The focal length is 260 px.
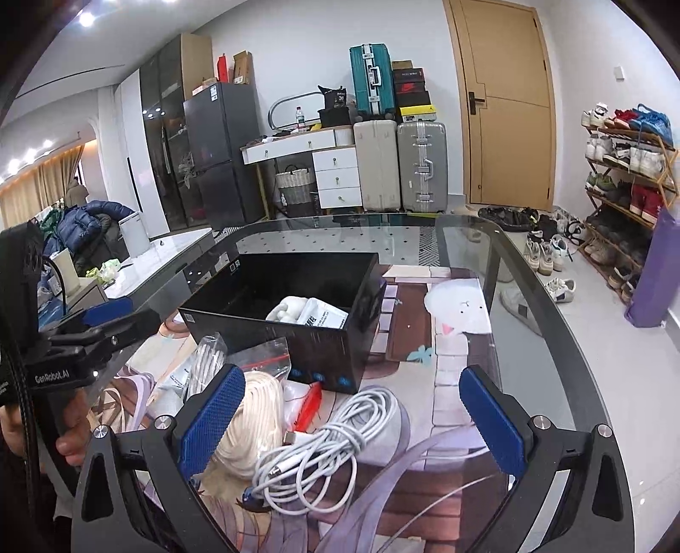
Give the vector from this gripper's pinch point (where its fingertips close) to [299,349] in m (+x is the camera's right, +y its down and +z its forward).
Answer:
(-0.041, 0.005, 0.064)

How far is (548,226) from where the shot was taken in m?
1.355

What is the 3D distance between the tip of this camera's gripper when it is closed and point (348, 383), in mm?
80

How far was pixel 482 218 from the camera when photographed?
556 millimetres

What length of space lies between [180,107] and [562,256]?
11.016ft

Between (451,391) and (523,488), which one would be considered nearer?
(523,488)

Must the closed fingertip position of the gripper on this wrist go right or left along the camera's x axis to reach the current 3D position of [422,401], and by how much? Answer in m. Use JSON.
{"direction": "right", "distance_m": 0.056}

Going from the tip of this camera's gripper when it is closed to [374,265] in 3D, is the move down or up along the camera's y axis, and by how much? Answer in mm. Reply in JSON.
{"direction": "up", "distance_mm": 64}

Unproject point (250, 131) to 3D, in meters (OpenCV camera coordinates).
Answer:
(-0.962, -1.529, 1.958)

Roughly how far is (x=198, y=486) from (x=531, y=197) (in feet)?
8.946

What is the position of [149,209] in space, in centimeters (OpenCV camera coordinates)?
(-258.6, -109.6, 244.3)

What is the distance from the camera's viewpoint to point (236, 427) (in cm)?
15.5

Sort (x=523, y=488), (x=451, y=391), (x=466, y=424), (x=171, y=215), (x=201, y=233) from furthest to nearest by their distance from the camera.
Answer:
1. (x=171, y=215)
2. (x=201, y=233)
3. (x=451, y=391)
4. (x=466, y=424)
5. (x=523, y=488)

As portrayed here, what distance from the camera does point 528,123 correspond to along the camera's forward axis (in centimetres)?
151.3

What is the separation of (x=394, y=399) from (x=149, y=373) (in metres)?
0.286

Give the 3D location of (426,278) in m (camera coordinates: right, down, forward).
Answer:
(0.101, -0.023, 0.351)

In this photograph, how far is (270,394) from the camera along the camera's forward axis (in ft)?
0.553

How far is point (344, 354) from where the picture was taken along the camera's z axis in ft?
0.598

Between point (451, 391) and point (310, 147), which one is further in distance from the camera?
point (310, 147)

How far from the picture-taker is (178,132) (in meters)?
1.841

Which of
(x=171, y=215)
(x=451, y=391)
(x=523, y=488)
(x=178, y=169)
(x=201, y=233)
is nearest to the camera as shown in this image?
(x=523, y=488)

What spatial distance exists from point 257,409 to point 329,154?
1.966m

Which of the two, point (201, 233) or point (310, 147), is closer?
point (201, 233)

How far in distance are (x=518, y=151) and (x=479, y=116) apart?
0.464 metres

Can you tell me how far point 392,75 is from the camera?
1.398m

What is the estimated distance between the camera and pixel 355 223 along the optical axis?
627 millimetres

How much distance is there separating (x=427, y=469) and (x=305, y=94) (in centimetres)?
253.4
